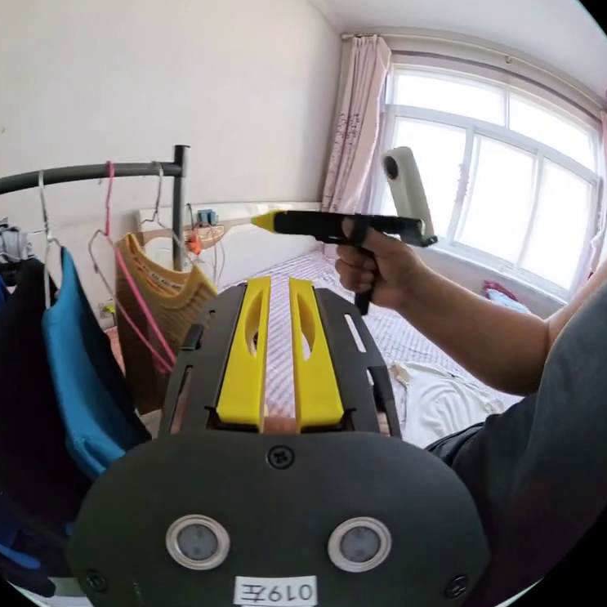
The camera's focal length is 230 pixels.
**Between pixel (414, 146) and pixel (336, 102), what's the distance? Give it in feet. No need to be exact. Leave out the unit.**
3

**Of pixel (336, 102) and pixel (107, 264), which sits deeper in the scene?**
pixel (336, 102)

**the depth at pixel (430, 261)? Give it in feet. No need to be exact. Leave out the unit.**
6

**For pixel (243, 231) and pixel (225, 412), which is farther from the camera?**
pixel (243, 231)

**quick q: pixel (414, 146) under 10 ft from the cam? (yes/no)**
Yes

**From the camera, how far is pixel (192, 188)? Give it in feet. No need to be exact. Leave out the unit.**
3

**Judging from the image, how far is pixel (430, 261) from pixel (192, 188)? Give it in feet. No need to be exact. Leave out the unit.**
6

